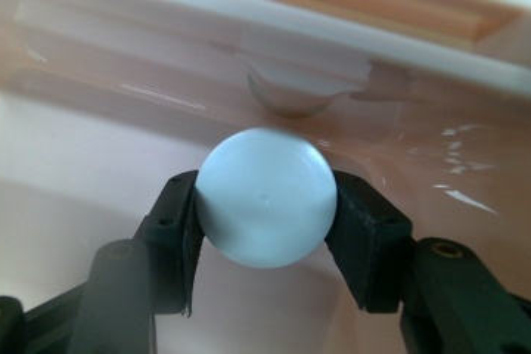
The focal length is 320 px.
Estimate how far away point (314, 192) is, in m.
0.09
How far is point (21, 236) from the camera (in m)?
0.17
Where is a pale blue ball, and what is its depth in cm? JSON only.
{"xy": [264, 199], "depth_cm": 8.9}
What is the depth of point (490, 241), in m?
0.16
